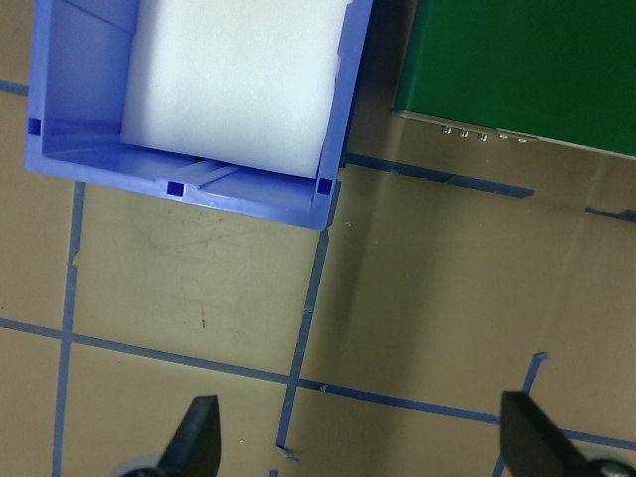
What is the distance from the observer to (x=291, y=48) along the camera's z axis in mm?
378

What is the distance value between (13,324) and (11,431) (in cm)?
13.3

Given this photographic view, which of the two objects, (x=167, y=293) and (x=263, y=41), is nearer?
(x=263, y=41)

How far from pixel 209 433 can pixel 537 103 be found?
0.33 m

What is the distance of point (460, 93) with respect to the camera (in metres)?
0.34

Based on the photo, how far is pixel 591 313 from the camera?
456 millimetres

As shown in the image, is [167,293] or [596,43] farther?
[167,293]

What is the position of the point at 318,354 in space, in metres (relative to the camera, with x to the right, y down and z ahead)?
(-0.004, 0.120, 0.478)

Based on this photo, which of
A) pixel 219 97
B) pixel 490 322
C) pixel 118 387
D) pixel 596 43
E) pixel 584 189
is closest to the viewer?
pixel 596 43

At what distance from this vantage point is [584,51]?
33.6 centimetres

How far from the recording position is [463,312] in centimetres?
46.1

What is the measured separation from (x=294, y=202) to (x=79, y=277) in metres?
0.28

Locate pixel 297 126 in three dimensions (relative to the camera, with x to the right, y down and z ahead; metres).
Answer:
(-0.021, -0.096, 0.391)

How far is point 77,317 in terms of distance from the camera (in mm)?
479

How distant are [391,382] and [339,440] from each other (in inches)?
3.54

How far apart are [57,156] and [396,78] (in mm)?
279

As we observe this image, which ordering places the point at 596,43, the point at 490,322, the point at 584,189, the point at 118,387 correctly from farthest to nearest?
the point at 118,387
the point at 490,322
the point at 584,189
the point at 596,43

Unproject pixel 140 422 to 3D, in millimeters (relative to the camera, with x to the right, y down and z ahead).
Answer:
(-200, 202, 506)

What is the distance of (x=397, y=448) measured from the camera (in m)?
0.50

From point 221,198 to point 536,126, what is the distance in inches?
9.46

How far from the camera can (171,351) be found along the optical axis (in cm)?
48.4

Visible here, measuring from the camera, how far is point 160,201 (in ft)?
1.47

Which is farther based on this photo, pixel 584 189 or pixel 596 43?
pixel 584 189
